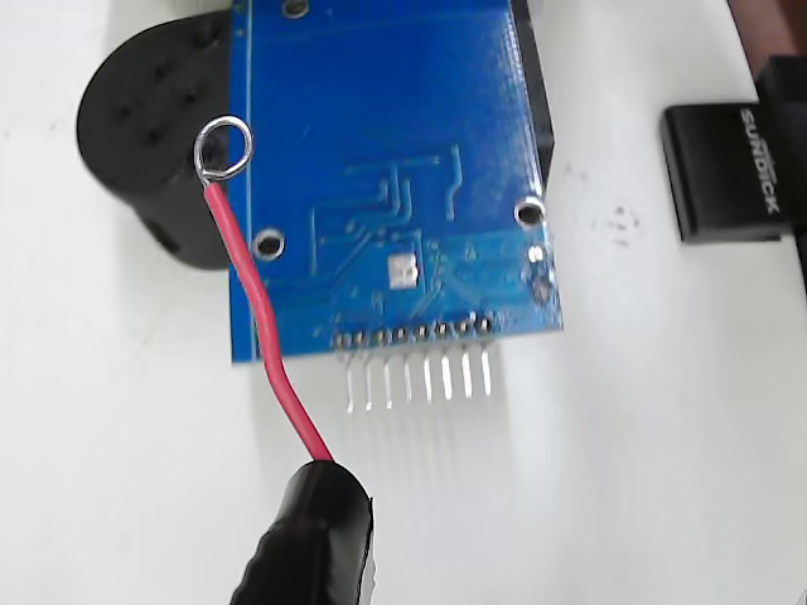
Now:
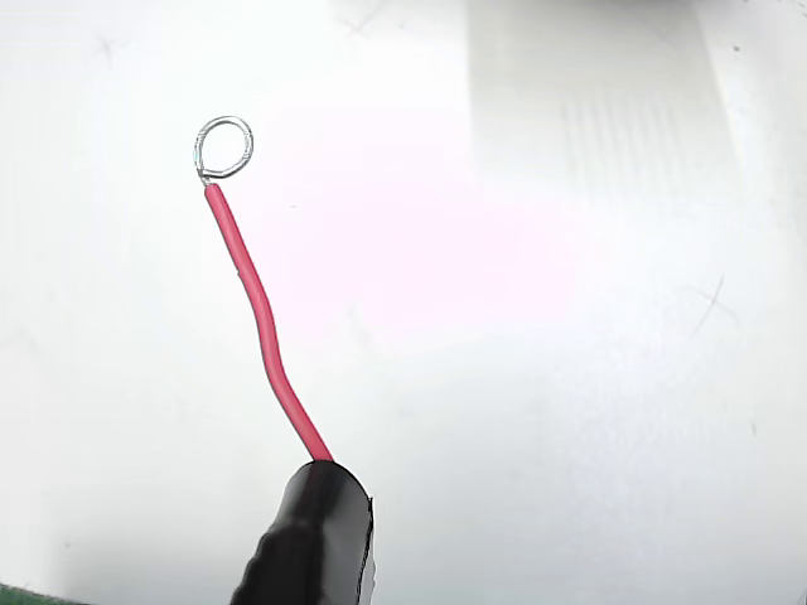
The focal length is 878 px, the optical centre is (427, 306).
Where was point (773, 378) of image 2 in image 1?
out of view
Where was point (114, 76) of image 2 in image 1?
out of view
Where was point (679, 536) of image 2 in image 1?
out of view
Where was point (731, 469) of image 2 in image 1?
out of view
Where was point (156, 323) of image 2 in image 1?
out of view
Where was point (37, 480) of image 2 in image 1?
out of view
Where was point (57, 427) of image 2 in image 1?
out of view
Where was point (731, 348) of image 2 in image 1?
out of view
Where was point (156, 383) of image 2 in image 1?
out of view
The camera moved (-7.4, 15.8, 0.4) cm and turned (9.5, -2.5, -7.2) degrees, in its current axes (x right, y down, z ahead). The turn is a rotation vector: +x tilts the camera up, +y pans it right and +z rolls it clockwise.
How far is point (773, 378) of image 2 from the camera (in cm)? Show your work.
Match in image 1: out of view, so can't triangulate
Depth by eye ≈ 25.9 cm
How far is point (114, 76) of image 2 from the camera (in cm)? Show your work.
Match in image 1: out of view, so can't triangulate
Depth by eye ≈ 33.1 cm
